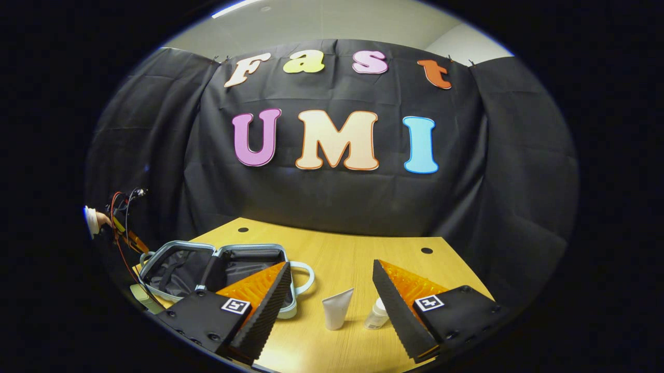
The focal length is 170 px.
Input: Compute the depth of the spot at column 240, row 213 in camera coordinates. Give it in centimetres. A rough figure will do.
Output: 85 centimetres
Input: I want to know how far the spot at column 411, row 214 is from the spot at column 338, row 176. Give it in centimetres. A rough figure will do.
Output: 40 centimetres
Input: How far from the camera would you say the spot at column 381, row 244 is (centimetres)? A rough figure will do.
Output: 69 centimetres
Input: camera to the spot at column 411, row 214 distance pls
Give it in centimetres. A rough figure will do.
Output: 73 centimetres
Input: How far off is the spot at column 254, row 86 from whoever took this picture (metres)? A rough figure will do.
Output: 0.71 metres
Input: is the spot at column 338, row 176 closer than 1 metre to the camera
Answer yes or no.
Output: Yes
